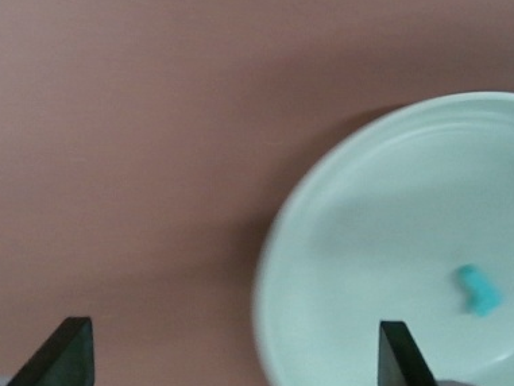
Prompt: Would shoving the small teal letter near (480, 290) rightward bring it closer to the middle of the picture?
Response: No

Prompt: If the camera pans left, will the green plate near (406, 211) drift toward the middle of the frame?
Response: No

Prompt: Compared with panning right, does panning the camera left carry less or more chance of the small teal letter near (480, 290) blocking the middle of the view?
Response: Less

